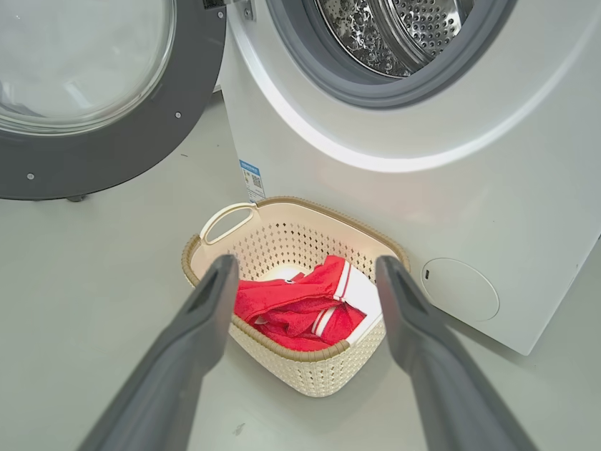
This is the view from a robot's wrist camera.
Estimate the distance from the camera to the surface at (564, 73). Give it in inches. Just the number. 11.6
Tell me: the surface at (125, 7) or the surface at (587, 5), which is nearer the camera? surface at (587, 5)
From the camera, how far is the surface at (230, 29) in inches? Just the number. 21.4
